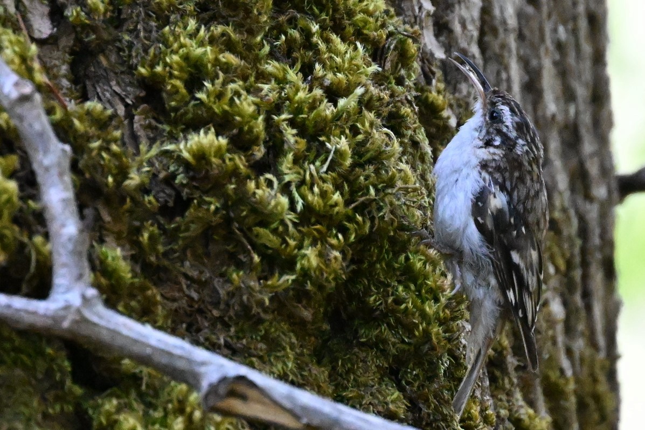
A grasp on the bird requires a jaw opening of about 4 cm.
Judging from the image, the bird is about 12 cm long.
